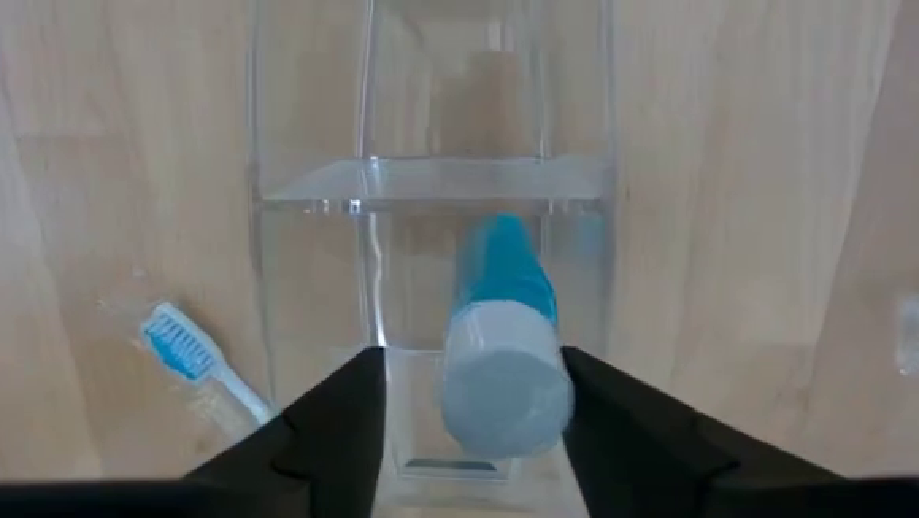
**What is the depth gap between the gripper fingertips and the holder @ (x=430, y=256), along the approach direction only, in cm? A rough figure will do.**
8 centimetres

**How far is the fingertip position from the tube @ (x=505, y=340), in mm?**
25 millimetres

